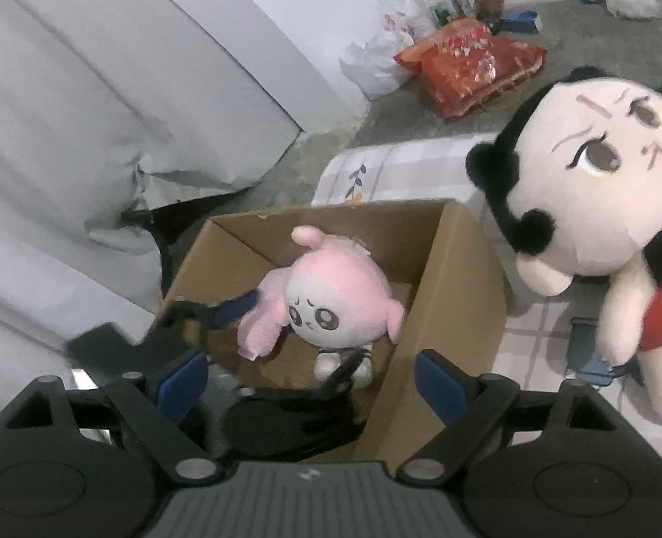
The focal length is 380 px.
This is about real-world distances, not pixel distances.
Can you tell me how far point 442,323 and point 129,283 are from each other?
4.981 feet

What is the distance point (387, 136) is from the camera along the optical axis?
1.277 meters

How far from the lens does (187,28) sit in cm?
120.1

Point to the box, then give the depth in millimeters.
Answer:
(450, 279), 218 millimeters

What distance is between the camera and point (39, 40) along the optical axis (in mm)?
939

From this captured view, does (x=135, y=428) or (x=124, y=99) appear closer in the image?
(x=135, y=428)

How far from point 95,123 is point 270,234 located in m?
1.280

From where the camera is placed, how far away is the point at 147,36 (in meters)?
1.135

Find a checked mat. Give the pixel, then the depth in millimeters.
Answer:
(388,165), 492 millimeters

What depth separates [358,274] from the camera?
310 mm

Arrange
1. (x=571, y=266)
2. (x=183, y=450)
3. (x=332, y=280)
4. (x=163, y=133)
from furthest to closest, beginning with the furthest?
(x=163, y=133) > (x=332, y=280) > (x=571, y=266) > (x=183, y=450)

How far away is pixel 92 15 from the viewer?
0.988 m

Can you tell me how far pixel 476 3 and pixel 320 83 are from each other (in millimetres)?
739

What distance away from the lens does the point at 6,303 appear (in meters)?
0.860

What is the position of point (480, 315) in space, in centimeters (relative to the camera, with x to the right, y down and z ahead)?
(10.3, 3.2, 25.0)

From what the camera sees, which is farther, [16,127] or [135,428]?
[16,127]

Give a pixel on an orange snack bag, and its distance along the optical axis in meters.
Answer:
[471, 61], 1.007 meters

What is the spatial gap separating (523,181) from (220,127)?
1.436 meters

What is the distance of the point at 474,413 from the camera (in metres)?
0.074

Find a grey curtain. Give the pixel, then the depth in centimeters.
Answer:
(19,154), 101.0 centimeters

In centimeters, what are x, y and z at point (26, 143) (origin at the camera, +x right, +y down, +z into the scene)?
(-110.0, -45.5, 102.2)
